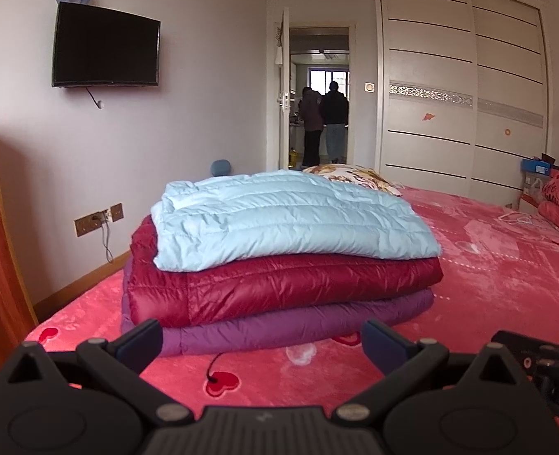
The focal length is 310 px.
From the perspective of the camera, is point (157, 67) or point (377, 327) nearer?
point (377, 327)

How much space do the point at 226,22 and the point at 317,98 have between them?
53.85 inches

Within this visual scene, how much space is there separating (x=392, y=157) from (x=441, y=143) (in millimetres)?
447

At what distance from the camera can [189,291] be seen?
359 millimetres

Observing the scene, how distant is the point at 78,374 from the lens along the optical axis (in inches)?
2.85

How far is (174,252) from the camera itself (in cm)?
35.4

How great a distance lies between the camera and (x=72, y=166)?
4.014 ft

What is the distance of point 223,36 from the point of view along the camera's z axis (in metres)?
2.156

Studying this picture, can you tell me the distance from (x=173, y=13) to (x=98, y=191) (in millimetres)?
1289

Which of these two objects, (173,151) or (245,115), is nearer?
(173,151)

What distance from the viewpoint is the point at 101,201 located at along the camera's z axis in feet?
4.678

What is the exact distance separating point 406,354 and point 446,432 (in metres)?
0.052

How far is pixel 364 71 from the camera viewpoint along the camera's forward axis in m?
2.517

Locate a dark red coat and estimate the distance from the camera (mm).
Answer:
(286, 287), 375 mm

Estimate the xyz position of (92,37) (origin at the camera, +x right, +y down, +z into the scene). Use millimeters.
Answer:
(-878, -939, 1061)

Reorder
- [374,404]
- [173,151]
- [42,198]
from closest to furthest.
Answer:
[374,404], [42,198], [173,151]

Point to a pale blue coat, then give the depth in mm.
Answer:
[286,217], 395 mm

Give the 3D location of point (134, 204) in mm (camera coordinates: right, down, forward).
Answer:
(-840, -146, 1650)

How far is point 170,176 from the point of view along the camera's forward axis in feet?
6.259

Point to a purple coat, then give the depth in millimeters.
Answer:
[299,324], 400 millimeters
